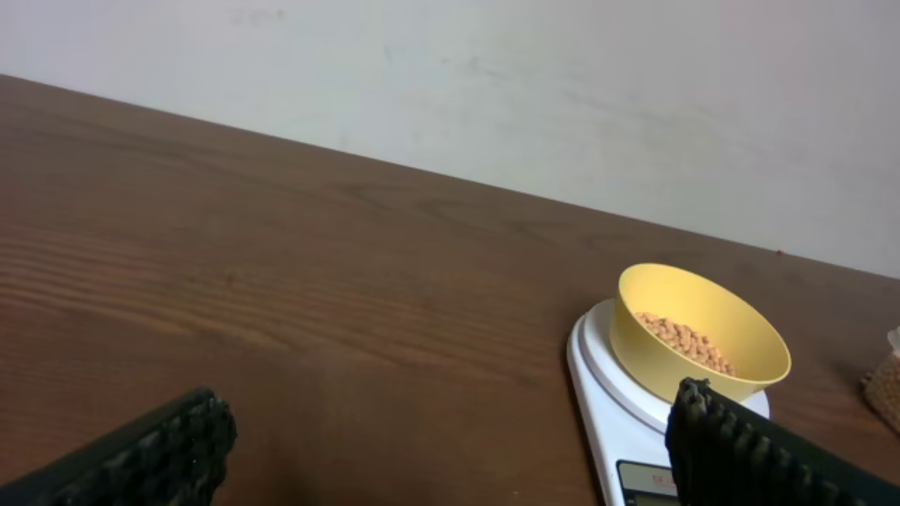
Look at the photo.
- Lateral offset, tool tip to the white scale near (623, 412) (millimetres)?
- 114 millimeters to the right
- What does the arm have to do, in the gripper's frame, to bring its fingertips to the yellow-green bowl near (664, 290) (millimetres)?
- 171 millimeters to the right, 118 millimeters down, 249 millimeters forward
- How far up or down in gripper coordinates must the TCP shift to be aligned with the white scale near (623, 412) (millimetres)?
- 157 millimeters down
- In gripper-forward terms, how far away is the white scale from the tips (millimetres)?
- Roughly 155 millimeters
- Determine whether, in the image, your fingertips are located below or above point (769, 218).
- Below
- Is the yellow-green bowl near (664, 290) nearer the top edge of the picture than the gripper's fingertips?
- Yes
